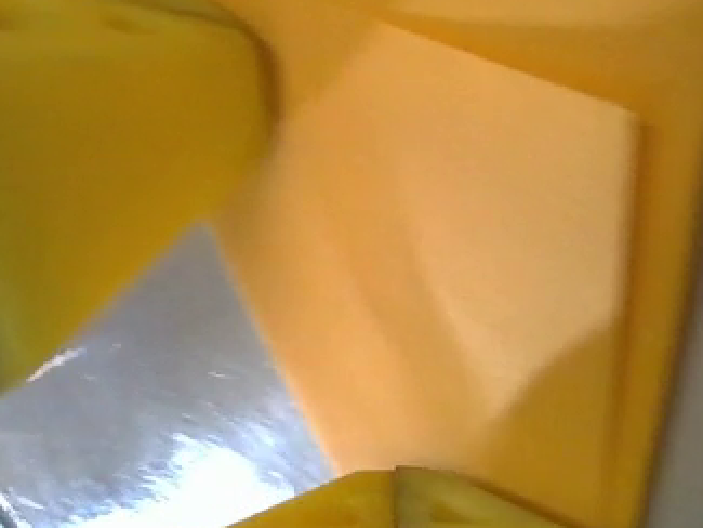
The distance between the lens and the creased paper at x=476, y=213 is 78mm.
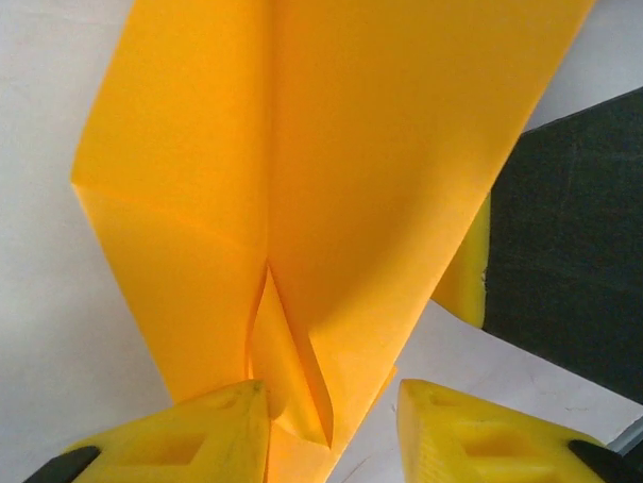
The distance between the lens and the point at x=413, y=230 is 89mm.
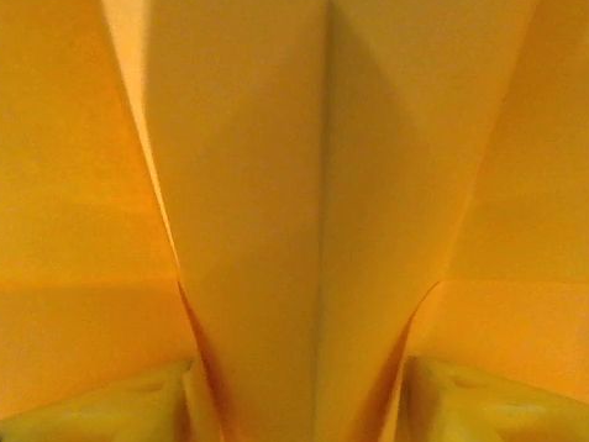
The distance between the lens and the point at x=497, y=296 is 97mm.
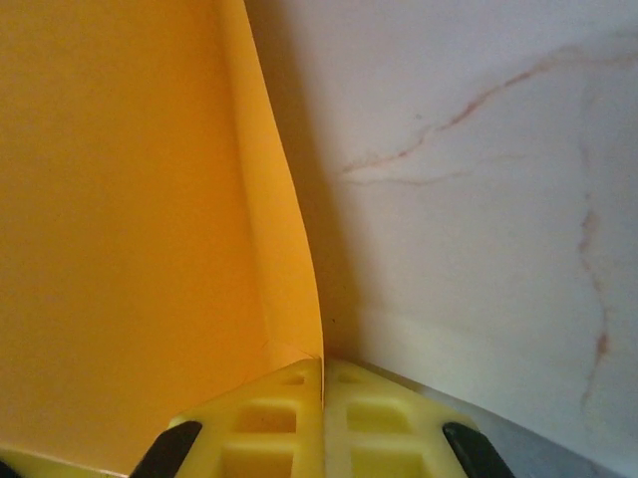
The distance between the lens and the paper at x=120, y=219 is 89mm.
